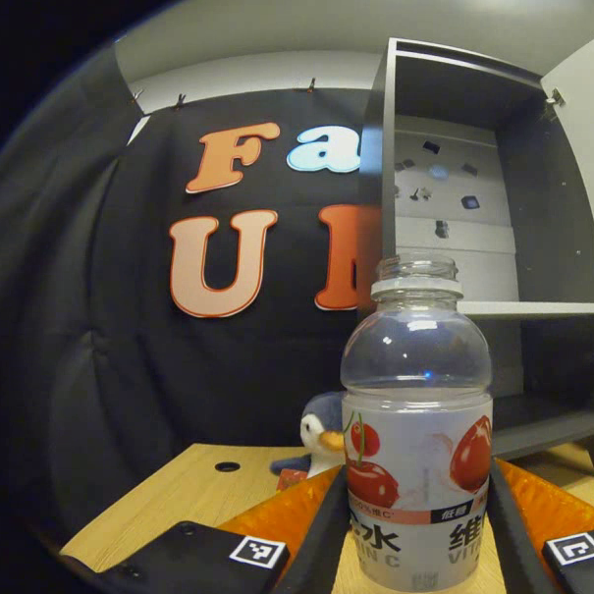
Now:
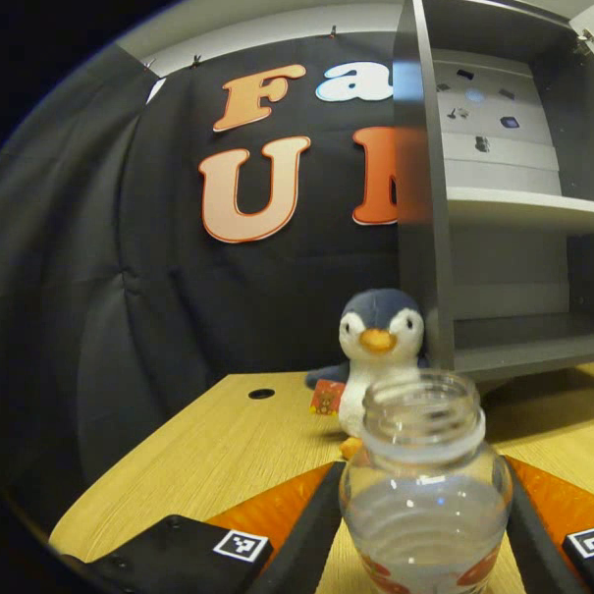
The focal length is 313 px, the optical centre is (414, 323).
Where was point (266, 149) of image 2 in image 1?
[235, 221]
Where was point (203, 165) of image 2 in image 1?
[174, 229]
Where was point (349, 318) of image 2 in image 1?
[309, 419]
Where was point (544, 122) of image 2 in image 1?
[504, 199]
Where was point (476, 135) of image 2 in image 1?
[437, 219]
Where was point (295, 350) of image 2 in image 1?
[256, 429]
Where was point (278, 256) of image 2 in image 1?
[242, 336]
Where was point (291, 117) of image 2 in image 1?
[261, 185]
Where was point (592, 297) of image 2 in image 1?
[545, 377]
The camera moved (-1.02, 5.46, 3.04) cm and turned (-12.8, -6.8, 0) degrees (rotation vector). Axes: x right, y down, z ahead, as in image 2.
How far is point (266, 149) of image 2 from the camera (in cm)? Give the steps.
Same point in image 1: (235, 221)
Lens distortion: too large to triangulate
Depth by eye ≈ 62.7 cm
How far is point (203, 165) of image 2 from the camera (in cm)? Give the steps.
Same point in image 1: (174, 229)
Lens distortion: too large to triangulate
Depth by eye ≈ 60.6 cm
